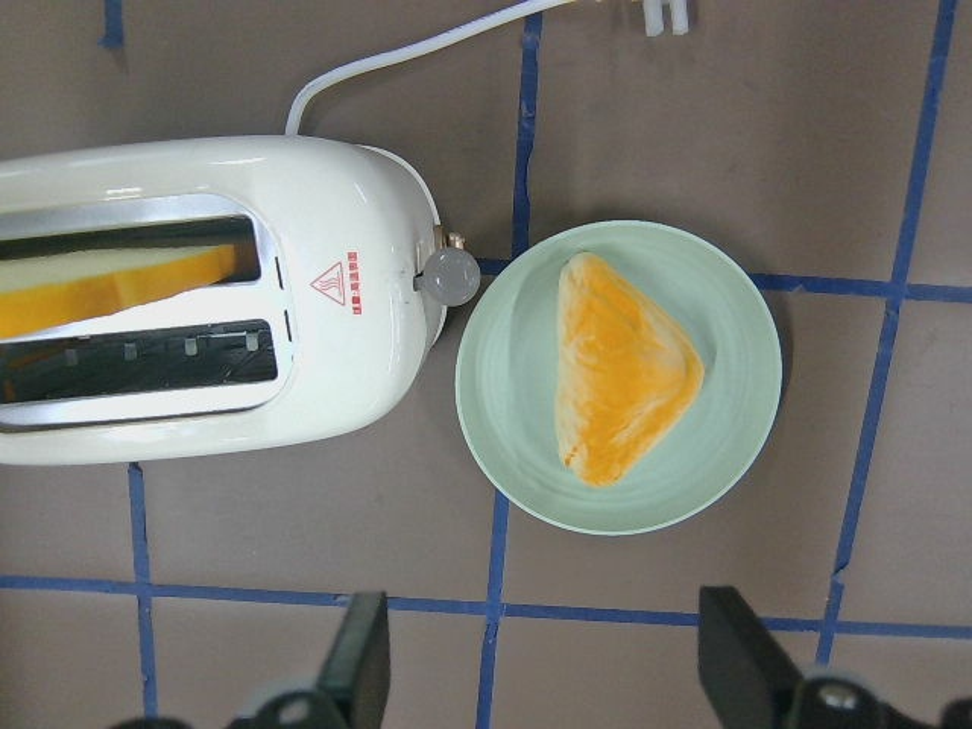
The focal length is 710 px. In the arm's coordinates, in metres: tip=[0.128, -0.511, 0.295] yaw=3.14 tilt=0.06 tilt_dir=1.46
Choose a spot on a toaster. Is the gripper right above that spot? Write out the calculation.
Toaster: at (298, 350)
Spot straight below the gripper: (511, 376)
Gap right in the image ≈ -0.091 m
Gap up in the image ≈ 0.042 m
Image right, in the arm's axes = (cos(yaw), sin(yaw)) = (cos(3.14), sin(3.14)) = (-1.000, 0.002)
Image up, in the arm's axes = (-sin(yaw), cos(yaw)) = (-0.002, -1.000)
Move = gap right × image right + gap up × image up = -0.091 × (-1.000, 0.002) + 0.042 × (-0.002, -1.000) = (0.091, -0.042) m
Goal = tip + move = (0.128, -0.511) + (0.091, -0.042) = (0.219, -0.553) m
Distance to move = √(0.091² + (-0.042)²) = 0.100 m
Lined up (within 0.02 m)? 0.100 ≥ 0.02, so no
